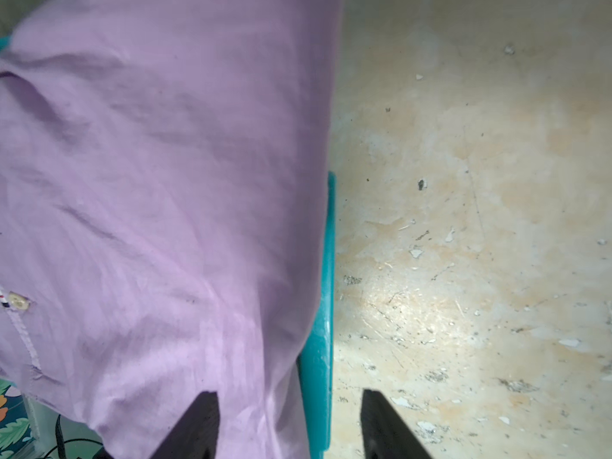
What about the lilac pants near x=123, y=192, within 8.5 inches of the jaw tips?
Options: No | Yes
Yes
